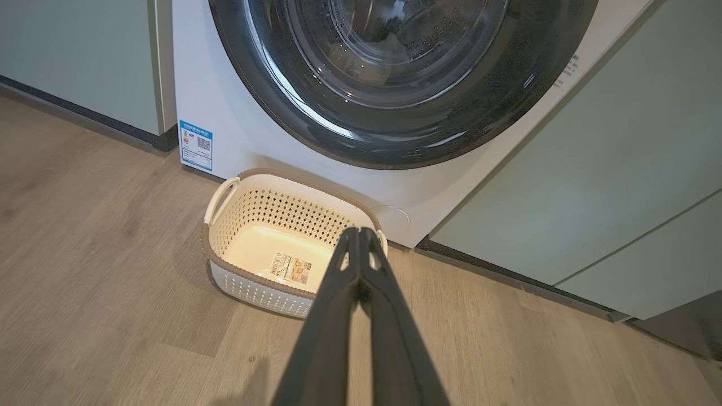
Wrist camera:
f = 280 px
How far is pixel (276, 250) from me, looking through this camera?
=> Around 23.6 inches.
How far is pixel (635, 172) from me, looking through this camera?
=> Around 19.3 inches.
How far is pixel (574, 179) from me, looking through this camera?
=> Around 20.3 inches.
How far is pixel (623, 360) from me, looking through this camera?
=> Around 32.4 inches.
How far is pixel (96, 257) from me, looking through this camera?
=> Around 18.5 inches.
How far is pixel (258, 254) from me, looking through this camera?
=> Around 22.7 inches.
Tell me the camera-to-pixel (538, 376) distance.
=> Around 25.8 inches.
